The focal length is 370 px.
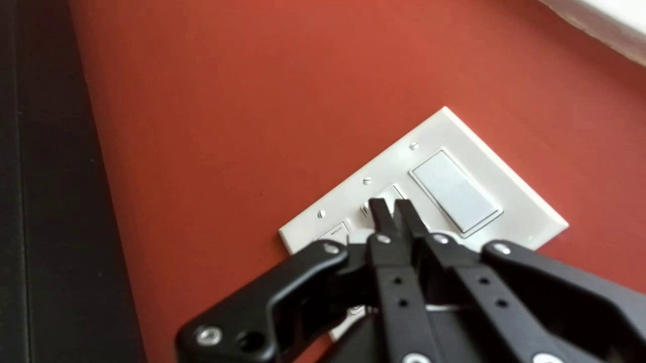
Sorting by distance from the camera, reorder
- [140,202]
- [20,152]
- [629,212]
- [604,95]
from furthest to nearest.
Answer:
[140,202] > [20,152] > [604,95] > [629,212]

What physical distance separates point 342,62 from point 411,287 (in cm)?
29.4

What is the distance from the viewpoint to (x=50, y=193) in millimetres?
305

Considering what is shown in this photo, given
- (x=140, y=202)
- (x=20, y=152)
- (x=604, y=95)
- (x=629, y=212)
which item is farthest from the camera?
(x=140, y=202)

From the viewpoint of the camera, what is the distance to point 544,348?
71 millimetres

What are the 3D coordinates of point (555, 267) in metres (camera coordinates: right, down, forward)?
(0.068, 0.025, 0.110)

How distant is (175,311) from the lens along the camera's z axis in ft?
1.03

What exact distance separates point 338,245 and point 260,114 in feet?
0.88

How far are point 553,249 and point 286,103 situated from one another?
25.1cm

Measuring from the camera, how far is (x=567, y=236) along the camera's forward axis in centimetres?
23.2

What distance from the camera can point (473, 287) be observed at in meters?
0.09

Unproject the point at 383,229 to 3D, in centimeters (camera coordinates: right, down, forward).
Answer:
(2.2, 1.7, 13.8)

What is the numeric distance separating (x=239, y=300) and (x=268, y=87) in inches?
12.15

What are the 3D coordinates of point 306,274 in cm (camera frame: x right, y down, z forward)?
(-0.5, 2.6, 10.6)

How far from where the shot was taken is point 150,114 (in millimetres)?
424

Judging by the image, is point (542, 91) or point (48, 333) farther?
point (542, 91)

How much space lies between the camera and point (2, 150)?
0.29 meters

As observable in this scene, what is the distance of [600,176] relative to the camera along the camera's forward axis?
237 mm

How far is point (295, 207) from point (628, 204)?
22.7 cm

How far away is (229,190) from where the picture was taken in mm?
343

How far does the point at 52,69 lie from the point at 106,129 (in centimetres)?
8.8

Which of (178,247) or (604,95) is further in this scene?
(178,247)

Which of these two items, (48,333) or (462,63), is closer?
(48,333)
